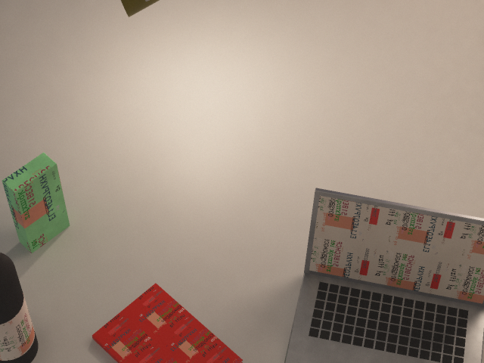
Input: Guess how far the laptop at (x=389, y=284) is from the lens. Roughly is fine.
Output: 1.8 m
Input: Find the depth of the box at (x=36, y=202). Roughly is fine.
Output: 1.7 m
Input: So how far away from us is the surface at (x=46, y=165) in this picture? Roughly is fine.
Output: 1.7 m
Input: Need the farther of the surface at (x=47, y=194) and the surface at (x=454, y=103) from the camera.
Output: the surface at (x=454, y=103)
